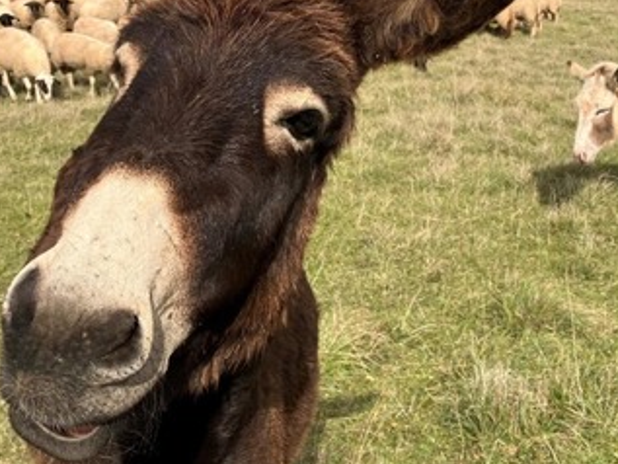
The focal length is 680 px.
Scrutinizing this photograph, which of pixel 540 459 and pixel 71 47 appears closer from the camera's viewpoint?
pixel 540 459

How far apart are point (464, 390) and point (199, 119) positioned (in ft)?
11.7

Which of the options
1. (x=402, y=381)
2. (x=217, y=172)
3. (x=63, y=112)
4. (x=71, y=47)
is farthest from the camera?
(x=71, y=47)

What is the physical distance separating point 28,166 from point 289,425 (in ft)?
26.9

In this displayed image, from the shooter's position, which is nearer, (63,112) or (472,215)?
(472,215)

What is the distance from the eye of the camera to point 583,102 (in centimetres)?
802

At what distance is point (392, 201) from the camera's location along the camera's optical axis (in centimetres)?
837

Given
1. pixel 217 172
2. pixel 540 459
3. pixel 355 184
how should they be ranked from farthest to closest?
pixel 355 184
pixel 540 459
pixel 217 172

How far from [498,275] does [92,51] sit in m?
11.9

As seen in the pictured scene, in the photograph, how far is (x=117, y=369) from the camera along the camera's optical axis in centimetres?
138

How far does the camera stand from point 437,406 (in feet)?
15.6

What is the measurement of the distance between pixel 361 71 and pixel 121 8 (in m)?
20.3

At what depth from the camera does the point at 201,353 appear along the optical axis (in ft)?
6.33

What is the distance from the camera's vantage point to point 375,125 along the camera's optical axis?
11.9 m

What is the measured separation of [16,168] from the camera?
9.91 metres

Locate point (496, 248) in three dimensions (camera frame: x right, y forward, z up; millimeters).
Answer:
(2033, 7186, -174)

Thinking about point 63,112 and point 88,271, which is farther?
point 63,112

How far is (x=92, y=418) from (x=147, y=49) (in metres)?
1.04

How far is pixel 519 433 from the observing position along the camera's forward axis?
4430 mm

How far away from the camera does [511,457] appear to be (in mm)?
4294

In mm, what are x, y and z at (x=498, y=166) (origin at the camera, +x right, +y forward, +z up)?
(2794, 9728, 968)

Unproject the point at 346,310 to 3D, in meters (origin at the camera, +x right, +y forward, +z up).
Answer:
(0.33, 5.90, -0.68)

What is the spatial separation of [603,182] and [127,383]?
8.55 metres
